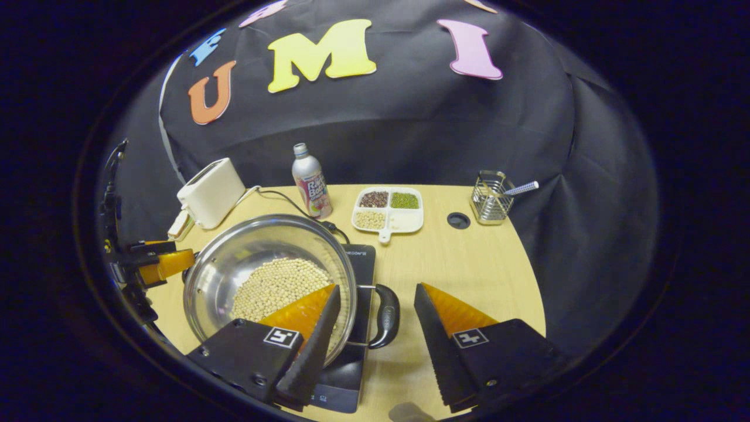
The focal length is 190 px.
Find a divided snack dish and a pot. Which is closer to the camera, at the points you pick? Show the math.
Divided snack dish: pixel (405, 218), depth: about 39.8 cm
Pot: pixel (274, 236), depth: about 26.7 cm
Depths: 26.7 < 39.8
Closer to the camera: pot
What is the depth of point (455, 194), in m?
0.459
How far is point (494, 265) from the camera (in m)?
0.285
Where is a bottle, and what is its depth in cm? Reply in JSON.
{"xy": [306, 166], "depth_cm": 35.2}
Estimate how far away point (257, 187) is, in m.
0.608
